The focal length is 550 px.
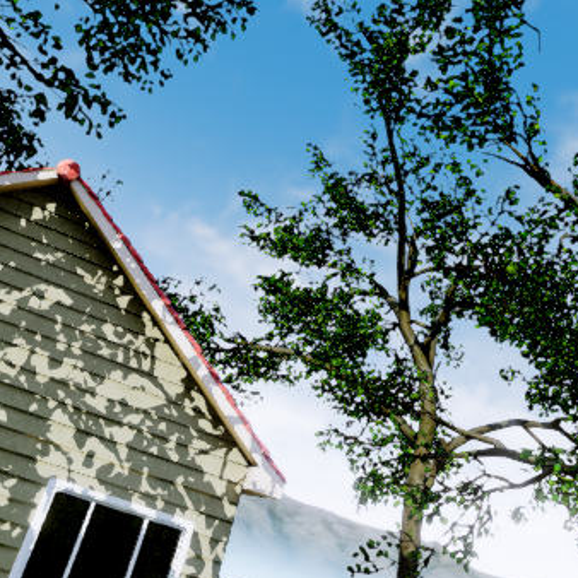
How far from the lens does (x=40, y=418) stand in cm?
707

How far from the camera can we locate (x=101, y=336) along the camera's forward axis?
7.65 metres

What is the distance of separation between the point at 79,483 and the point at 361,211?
26.6 meters

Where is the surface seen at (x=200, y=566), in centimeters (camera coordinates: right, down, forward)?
(-119, 365, 734)

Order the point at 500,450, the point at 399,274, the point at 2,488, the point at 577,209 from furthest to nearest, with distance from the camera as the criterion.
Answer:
the point at 399,274, the point at 500,450, the point at 577,209, the point at 2,488

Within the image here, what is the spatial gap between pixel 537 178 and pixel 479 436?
772 cm

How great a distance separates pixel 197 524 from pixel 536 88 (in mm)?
13434

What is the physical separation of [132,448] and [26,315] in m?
2.34

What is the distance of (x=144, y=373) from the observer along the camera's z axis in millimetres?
7753

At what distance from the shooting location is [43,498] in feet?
22.4

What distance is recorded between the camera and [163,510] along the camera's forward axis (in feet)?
24.1

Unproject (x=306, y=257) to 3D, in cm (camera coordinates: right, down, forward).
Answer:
(100, -203, 3429)

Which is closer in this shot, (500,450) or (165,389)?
(165,389)

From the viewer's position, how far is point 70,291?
7665 millimetres

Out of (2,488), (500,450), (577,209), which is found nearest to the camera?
(2,488)

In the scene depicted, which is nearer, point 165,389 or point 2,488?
point 2,488

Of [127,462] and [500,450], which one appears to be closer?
[127,462]

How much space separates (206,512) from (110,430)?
67.6 inches

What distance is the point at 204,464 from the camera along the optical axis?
7732 mm

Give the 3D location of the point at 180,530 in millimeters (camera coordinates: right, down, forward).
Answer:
(-1482, 3225, 7415)

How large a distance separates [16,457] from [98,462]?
1.02 m

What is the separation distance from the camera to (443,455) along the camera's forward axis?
16.4m

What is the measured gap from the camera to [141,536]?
7.18 m
